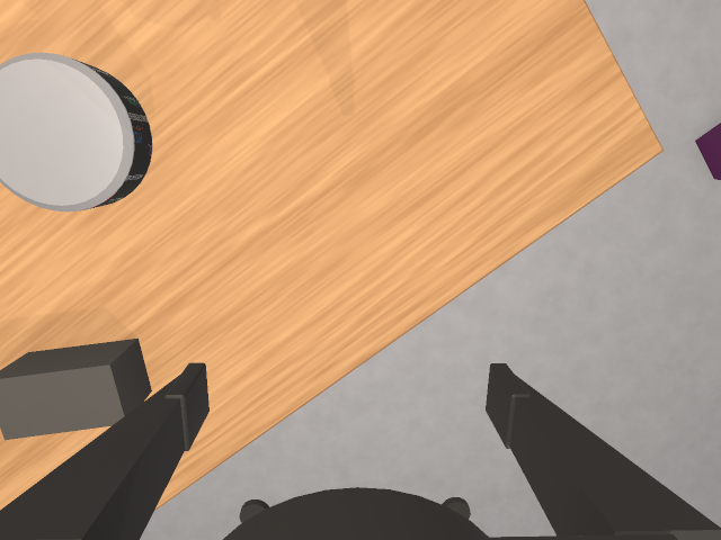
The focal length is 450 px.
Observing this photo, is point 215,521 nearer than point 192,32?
No

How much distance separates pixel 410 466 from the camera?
1.320 m

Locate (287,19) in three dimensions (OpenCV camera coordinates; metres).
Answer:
(-0.044, -0.151, 0.268)

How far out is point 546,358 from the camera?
4.127 ft

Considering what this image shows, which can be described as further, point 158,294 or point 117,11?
point 158,294

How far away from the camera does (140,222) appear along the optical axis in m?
0.292

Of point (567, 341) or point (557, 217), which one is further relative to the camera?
point (567, 341)

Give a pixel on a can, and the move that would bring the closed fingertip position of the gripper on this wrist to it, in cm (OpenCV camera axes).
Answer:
[69,134], offset (-15.6, -11.6, 8.9)

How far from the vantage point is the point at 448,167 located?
29.5 centimetres

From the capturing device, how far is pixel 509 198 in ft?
0.994

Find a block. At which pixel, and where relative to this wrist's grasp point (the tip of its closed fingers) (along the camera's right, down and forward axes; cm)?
(72,388), offset (-17.4, 3.2, 11.9)

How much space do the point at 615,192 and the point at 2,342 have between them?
126.4cm

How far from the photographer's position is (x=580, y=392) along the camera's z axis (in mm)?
1292

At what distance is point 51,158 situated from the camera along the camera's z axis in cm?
24.7

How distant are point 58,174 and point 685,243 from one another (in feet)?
4.624

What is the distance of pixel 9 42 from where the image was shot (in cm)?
26.2

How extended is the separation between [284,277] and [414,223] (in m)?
0.096

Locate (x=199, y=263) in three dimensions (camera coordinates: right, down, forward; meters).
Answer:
(-0.109, -0.004, 0.302)

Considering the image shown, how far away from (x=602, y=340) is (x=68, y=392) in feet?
4.297
